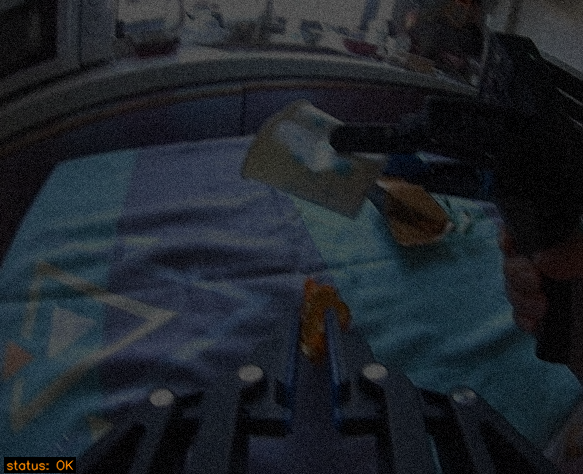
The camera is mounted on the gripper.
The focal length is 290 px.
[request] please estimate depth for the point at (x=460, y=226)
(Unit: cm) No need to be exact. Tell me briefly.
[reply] It's 28 cm away.
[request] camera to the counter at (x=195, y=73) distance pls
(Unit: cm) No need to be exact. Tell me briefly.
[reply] Roughly 47 cm.
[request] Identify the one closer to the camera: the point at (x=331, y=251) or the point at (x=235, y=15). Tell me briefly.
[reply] The point at (x=331, y=251), by the look of it.
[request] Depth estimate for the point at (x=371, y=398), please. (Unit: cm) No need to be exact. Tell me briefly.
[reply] Looks like 7 cm.
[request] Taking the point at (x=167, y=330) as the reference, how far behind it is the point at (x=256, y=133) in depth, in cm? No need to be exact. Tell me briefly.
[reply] Around 47 cm deeper.
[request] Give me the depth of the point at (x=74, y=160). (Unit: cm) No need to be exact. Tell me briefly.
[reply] The point at (x=74, y=160) sits about 30 cm away.
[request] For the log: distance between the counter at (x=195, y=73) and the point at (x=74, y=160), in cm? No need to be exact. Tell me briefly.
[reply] Best guess: 28 cm.
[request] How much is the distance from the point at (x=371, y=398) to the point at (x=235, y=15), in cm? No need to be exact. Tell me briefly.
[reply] They're about 113 cm apart.
